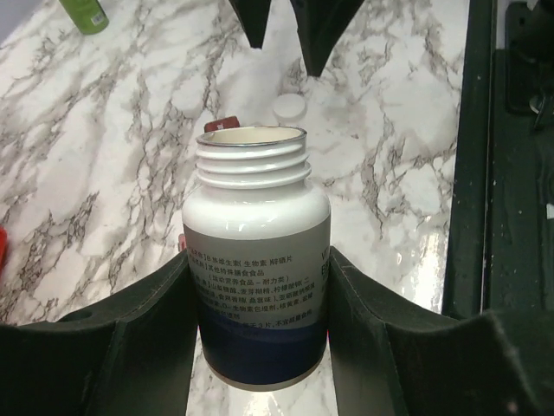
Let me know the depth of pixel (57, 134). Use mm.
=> 439
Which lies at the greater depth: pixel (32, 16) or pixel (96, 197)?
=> pixel (32, 16)
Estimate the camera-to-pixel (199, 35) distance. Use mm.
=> 504
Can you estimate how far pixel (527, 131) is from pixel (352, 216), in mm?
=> 218
